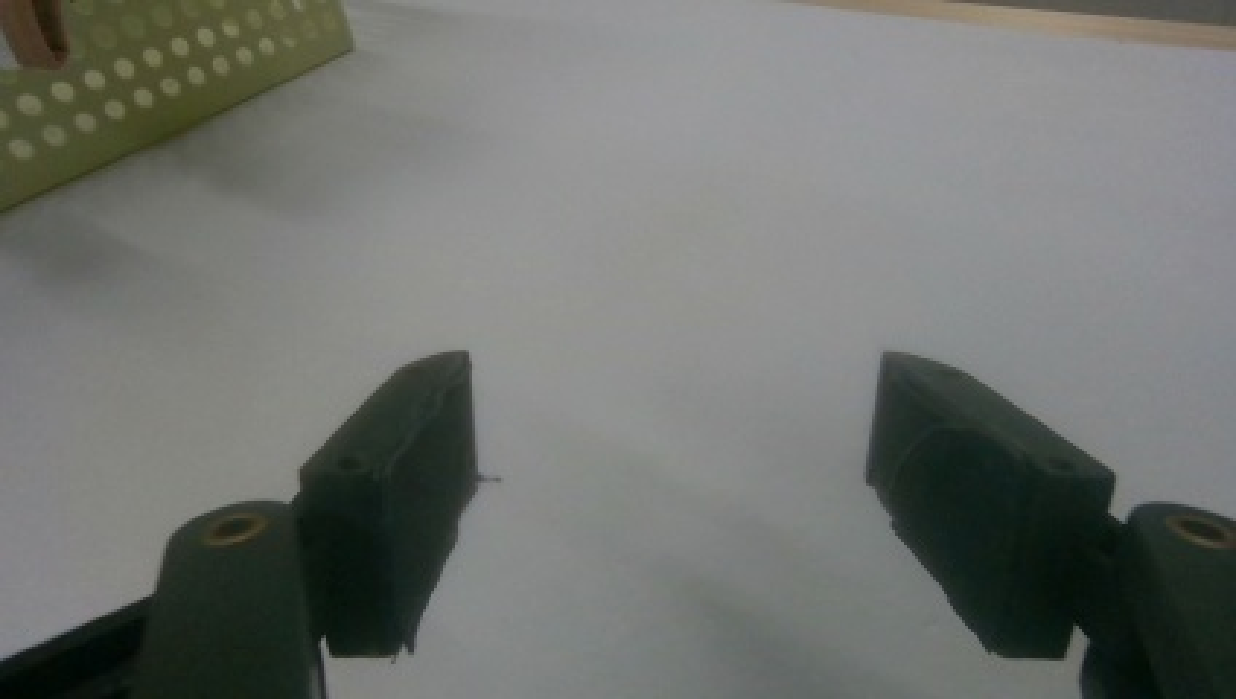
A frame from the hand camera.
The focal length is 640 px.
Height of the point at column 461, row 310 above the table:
0.0 centimeters
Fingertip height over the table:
5.5 centimeters
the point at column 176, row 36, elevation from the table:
4.3 centimeters
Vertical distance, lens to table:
14.1 centimeters
